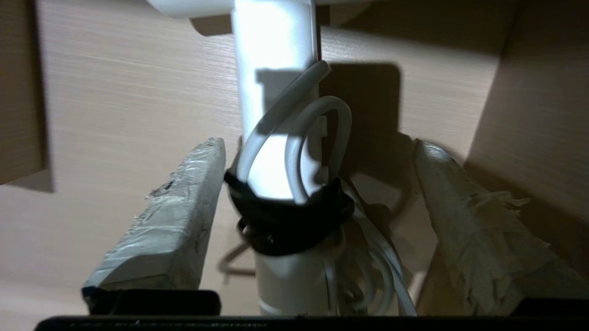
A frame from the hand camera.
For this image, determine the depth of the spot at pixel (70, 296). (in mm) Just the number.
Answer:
191
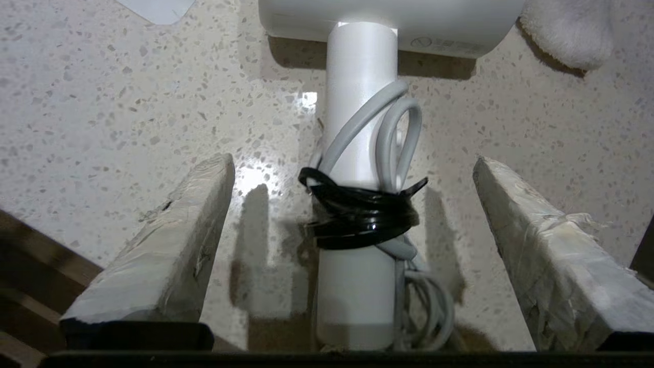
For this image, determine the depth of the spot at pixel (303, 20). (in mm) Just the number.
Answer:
159
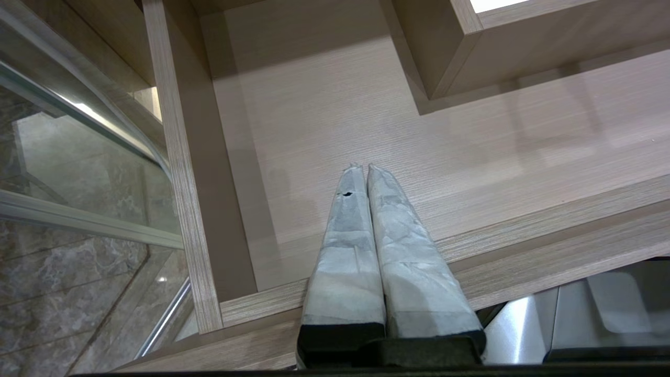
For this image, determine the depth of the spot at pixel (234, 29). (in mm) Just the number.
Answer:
427
